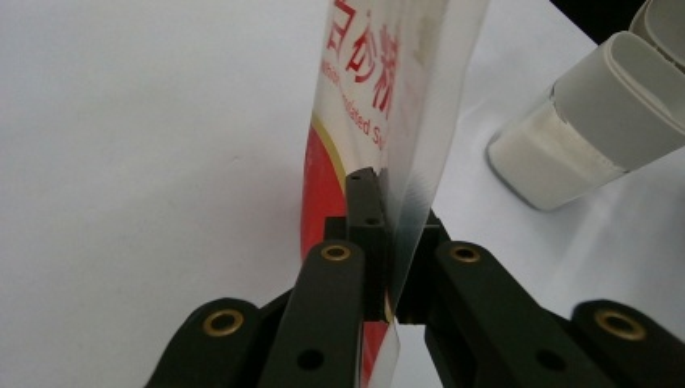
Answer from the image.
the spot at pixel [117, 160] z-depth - 17.5 cm
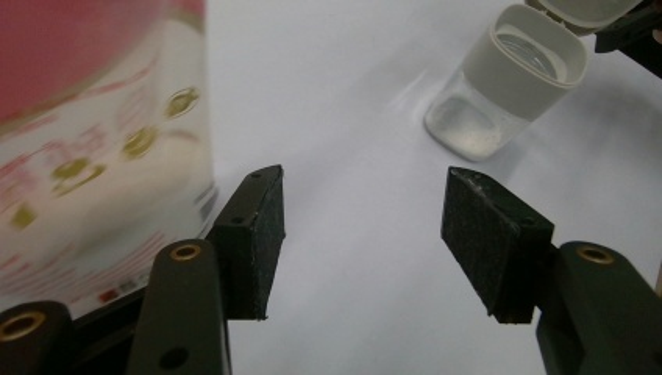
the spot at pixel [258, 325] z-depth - 21.0 cm
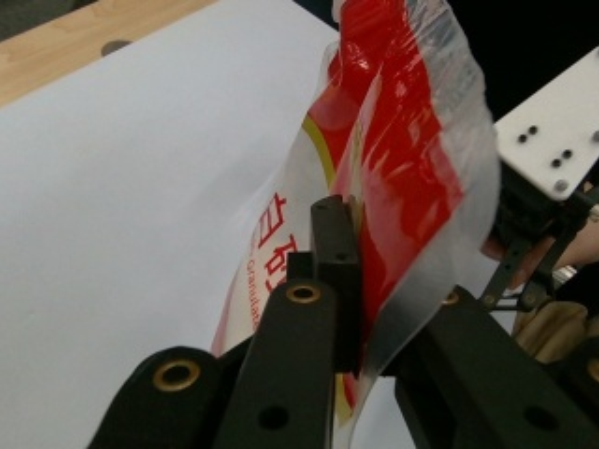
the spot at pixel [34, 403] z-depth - 25.6 cm
